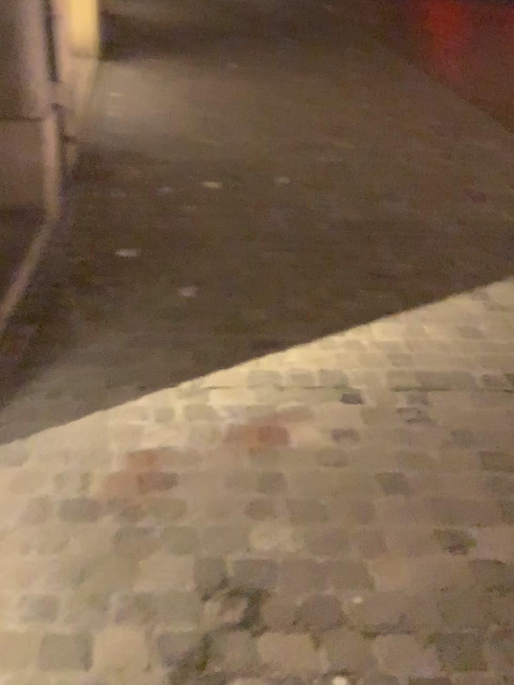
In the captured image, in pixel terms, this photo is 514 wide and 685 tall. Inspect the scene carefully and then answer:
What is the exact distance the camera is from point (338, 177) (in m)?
4.43

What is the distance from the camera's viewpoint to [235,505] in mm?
2079

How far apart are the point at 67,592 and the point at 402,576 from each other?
71 centimetres

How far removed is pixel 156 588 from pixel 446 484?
790mm

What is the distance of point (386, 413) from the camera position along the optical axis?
8.07 feet

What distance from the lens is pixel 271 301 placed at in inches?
121

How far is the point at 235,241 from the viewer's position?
3.58 m

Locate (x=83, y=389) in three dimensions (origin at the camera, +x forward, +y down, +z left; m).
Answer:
(2.50, 0.14, 0.50)

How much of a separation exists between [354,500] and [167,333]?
98cm

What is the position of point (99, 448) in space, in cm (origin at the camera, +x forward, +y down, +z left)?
(225, 28, 41)

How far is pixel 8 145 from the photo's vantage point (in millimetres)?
3445

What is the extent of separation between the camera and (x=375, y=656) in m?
1.70

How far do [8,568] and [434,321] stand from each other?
171 cm

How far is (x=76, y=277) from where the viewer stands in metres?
3.18

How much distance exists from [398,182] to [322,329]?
1.79m

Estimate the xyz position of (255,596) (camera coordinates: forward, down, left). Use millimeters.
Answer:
(1821, 523, 4)

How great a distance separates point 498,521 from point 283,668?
2.27 ft

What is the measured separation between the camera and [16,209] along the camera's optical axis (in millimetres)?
3546
